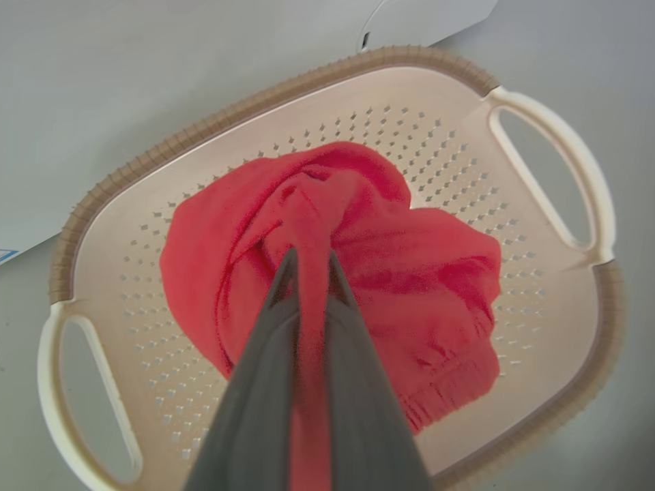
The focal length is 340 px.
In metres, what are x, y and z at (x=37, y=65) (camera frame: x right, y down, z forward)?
(-0.150, -0.093, 0.159)

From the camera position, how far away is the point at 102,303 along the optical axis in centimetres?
19.6

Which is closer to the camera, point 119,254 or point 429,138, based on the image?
point 119,254

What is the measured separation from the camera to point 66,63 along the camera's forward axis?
166 millimetres

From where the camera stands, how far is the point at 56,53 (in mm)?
158

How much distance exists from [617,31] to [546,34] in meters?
0.081

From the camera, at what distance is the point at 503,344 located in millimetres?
263

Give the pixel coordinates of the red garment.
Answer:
(420, 266)

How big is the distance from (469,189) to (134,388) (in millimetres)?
290

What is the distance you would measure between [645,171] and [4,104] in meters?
0.537

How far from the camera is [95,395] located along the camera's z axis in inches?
13.23

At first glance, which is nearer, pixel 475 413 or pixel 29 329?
pixel 475 413

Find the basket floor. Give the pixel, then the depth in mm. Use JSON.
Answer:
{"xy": [462, 171], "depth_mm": 287}

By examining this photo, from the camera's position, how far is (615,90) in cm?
35.3

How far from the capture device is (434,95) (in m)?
0.240

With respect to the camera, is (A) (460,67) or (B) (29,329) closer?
(A) (460,67)

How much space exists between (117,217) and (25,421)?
0.320 m

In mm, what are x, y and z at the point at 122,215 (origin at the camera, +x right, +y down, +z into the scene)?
(-135, -20, 213)

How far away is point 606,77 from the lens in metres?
0.355
